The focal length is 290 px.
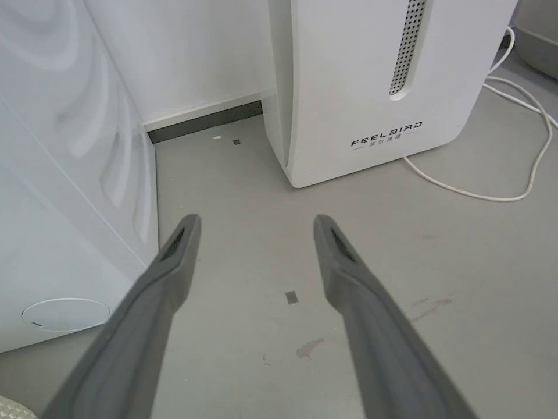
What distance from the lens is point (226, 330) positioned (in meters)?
0.45

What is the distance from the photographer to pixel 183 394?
0.40m

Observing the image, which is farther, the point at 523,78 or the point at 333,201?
the point at 523,78

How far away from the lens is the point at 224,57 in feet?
2.25

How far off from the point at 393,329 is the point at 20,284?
41.2 cm

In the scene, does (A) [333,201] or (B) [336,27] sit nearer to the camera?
(B) [336,27]

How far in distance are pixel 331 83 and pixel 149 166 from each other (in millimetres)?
468

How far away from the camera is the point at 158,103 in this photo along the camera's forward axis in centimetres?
72.4

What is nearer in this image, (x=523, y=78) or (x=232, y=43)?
(x=232, y=43)

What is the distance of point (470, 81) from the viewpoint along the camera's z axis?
521 millimetres

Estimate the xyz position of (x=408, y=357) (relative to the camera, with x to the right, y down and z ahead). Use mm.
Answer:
(29, 33, 66)

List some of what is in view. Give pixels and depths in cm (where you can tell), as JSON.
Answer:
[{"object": "white cable", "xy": [532, 175]}, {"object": "white appliance", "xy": [346, 69], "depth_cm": 42.1}]

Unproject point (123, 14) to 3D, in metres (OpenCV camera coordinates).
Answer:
(-0.329, -0.414, 0.564)

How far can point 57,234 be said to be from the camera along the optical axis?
271 mm

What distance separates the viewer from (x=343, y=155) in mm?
566

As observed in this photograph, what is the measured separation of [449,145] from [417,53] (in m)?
0.29

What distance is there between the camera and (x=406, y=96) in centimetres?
49.7

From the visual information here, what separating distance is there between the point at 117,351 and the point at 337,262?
0.210 ft
